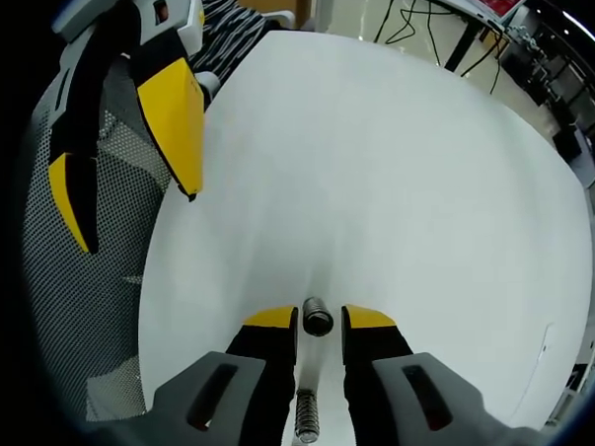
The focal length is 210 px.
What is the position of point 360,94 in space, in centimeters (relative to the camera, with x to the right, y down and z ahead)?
(7.3, -15.3, 20.6)

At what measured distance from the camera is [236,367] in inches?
2.19

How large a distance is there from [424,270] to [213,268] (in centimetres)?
17.7

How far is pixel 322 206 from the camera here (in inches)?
6.69

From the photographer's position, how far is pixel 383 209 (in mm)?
167

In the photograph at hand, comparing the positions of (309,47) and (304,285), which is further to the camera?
(309,47)

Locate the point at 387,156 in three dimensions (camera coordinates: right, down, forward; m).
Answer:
(0.086, -0.064, 0.182)

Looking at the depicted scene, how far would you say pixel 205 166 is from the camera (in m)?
0.185

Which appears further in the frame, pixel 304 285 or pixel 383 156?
pixel 383 156

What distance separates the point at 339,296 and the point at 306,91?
0.218 meters

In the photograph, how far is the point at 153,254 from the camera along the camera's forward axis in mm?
164

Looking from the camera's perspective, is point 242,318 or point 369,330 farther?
point 242,318

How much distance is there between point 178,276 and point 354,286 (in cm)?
14.9

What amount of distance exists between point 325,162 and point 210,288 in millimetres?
147

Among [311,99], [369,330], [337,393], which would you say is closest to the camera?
[369,330]

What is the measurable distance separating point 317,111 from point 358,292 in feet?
0.590

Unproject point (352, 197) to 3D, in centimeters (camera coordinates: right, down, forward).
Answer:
(4.6, -2.1, 17.1)

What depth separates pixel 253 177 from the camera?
0.180m

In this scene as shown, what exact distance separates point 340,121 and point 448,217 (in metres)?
0.145

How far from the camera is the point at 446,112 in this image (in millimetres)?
200

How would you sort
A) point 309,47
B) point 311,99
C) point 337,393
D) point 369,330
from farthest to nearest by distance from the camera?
point 309,47
point 311,99
point 337,393
point 369,330

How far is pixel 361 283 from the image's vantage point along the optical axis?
0.499ft

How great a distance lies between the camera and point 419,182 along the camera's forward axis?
0.174m
